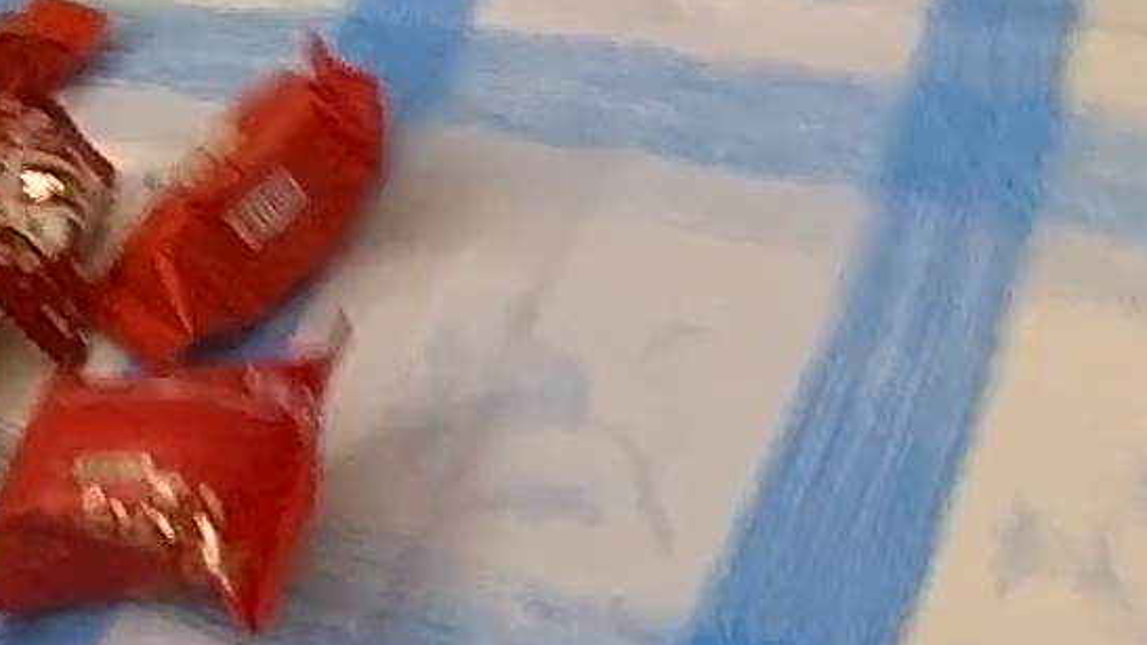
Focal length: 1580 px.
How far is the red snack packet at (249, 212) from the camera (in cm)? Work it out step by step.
True size ~ 2.9 cm
Edge pixels: (192, 161), (316, 272)
Apparent size = sqrt((316 - 192)**2 + (272 - 161)**2) = 166 px
Distance from the camera = focal length * true size / apparent size = 1580 * 2.9 / 166 = 27.6 cm
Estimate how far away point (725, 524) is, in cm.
22.4
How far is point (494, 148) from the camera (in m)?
0.284
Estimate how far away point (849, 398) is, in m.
0.230
